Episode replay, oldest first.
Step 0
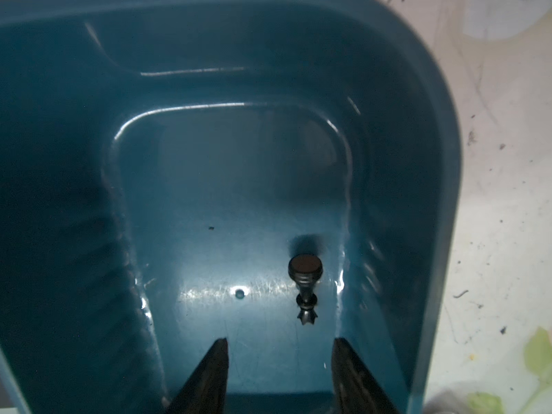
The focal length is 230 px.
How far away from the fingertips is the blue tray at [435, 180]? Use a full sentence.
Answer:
The distance separating the blue tray at [435, 180] from the fingertips is 8.1 cm.
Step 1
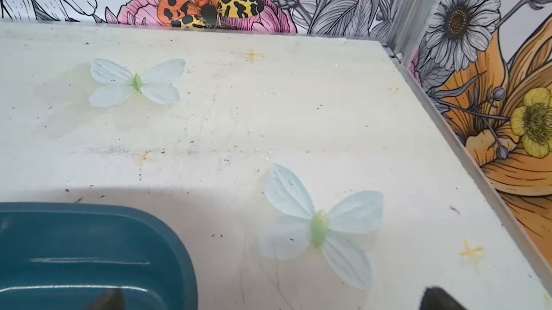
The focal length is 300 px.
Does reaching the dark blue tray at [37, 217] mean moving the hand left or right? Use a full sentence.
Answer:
To center on the dark blue tray at [37, 217], the arm must translate left.
